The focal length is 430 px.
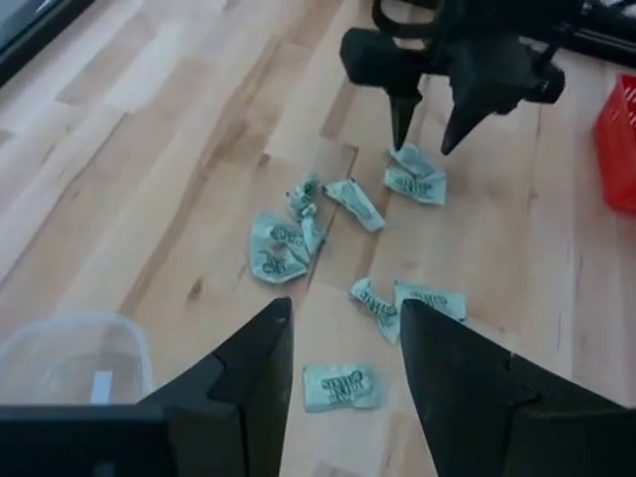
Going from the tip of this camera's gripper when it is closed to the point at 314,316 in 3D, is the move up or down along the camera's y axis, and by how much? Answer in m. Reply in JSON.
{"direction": "down", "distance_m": 0.042}

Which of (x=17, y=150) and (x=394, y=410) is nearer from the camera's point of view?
(x=394, y=410)

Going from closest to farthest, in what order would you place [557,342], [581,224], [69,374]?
[69,374]
[557,342]
[581,224]

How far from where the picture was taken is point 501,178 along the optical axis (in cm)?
43.9

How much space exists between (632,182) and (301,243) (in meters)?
0.313

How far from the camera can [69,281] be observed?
0.331m

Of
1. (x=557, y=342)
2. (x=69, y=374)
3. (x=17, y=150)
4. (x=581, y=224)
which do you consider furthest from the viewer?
(x=581, y=224)

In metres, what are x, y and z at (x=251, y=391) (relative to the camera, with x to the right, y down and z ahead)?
(-0.010, 0.022, 0.062)

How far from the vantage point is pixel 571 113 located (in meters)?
0.502

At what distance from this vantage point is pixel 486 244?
1.297ft

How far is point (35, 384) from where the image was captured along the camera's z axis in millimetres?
290

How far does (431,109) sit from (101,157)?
1.129 ft

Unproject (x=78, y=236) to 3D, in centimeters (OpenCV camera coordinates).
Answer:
(-19.9, -0.2, 35.1)

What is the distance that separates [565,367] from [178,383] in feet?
1.196

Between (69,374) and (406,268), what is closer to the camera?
(69,374)

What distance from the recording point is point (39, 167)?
0.380m

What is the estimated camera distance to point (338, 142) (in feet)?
1.433

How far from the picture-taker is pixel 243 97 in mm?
454

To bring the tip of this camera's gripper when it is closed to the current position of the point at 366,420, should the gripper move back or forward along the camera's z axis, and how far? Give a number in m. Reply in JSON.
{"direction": "forward", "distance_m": 0.196}

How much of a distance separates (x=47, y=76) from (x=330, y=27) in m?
0.325

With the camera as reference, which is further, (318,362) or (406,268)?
(406,268)

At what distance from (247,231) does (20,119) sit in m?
0.252

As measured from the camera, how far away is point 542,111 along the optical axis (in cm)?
49.8

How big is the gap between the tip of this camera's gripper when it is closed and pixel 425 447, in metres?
0.240

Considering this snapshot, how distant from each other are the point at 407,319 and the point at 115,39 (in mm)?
514

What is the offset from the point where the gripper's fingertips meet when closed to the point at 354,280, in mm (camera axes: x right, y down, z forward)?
(22, 15, 251)

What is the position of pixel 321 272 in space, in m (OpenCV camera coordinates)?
(0.003, 0.028, 0.361)
